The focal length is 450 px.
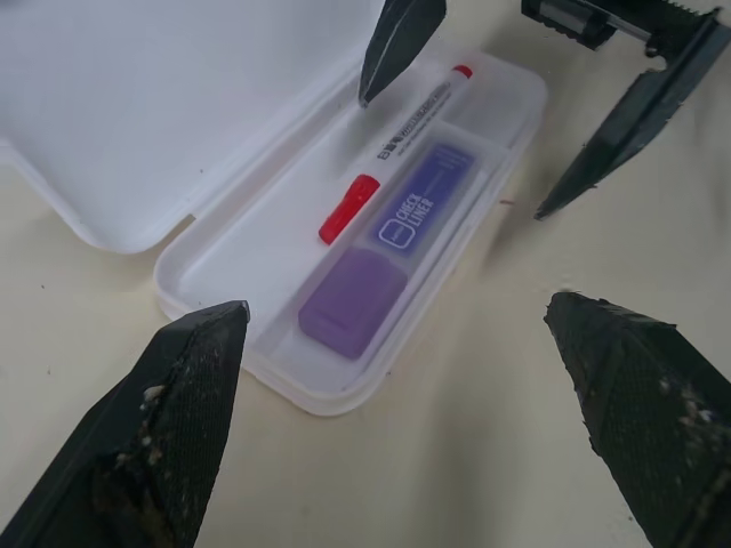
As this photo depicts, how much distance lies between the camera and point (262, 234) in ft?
0.612

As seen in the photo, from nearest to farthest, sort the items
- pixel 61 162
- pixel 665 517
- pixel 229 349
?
pixel 665 517
pixel 229 349
pixel 61 162

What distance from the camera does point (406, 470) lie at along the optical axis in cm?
14.3

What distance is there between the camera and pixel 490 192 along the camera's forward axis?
20.5 centimetres

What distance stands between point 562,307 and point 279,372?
9.8cm

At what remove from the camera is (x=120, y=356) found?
15.8 cm

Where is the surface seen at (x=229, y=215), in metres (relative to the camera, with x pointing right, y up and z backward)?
(-0.056, 0.026, -0.188)

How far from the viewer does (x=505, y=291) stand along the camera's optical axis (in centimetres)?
17.9

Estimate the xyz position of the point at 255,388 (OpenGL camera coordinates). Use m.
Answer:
(-0.038, -0.038, -0.155)

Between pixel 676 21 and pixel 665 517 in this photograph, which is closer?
pixel 665 517

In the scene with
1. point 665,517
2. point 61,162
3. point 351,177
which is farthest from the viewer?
point 351,177

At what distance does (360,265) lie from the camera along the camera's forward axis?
0.586ft

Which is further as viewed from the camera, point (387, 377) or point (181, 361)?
point (387, 377)

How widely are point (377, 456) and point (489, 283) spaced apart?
3.15 inches

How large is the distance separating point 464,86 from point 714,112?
5.58 inches

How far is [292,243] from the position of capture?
185 millimetres

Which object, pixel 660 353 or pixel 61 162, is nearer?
pixel 660 353

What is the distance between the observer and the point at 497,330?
171mm

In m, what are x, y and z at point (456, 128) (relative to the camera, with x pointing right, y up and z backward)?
(0.046, 0.074, -0.225)

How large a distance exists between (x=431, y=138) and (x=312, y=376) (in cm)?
13.0

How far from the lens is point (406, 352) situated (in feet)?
0.544

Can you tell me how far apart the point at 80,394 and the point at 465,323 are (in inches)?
5.41

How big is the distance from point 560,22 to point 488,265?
0.099m
